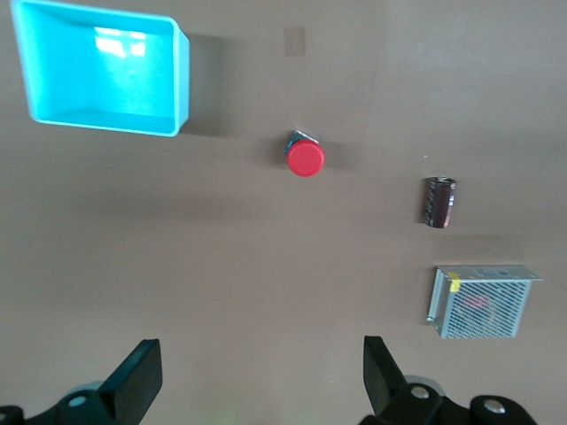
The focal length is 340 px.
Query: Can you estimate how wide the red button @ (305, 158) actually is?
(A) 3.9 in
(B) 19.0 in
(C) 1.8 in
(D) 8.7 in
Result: (C) 1.8 in
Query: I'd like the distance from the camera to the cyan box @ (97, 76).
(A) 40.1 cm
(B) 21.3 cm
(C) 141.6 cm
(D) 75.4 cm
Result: (A) 40.1 cm
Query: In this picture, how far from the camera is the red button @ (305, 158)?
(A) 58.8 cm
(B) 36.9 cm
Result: (B) 36.9 cm
